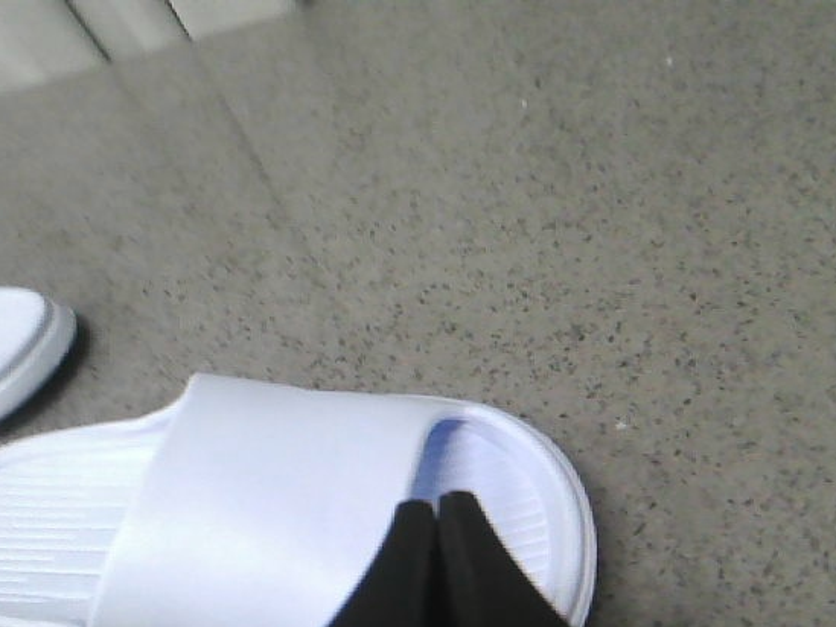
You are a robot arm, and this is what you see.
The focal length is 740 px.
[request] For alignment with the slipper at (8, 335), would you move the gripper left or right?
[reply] Left
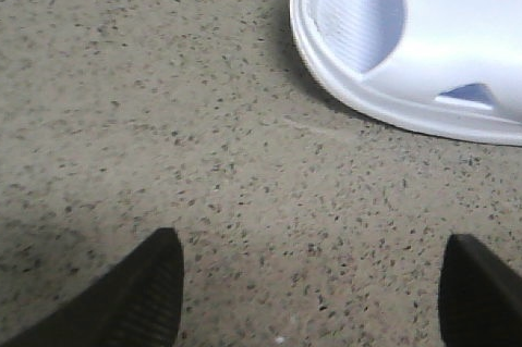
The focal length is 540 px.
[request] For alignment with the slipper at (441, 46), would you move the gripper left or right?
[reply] Right
